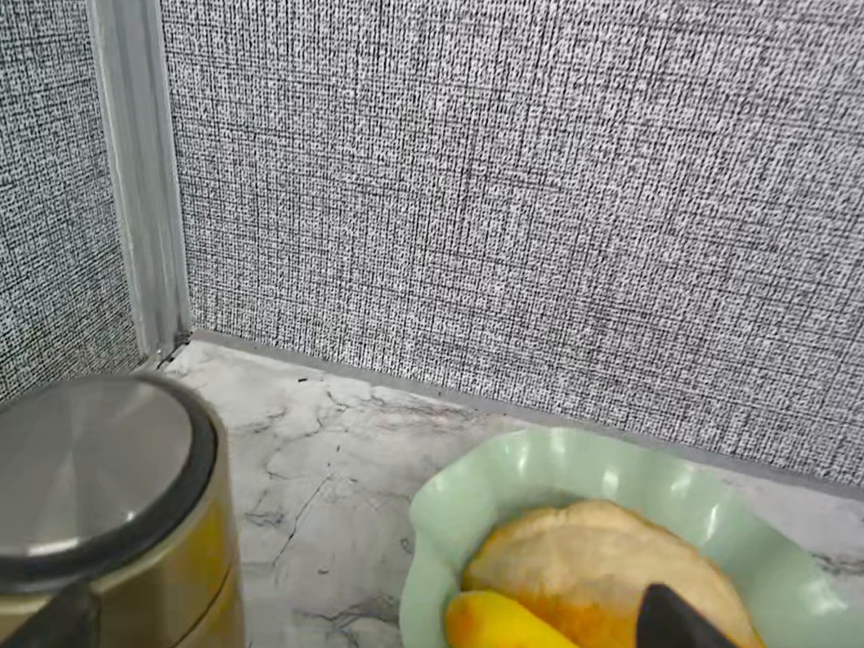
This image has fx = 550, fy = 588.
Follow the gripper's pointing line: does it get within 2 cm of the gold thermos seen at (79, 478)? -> Nope.
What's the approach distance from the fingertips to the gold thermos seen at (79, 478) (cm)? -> 1.8
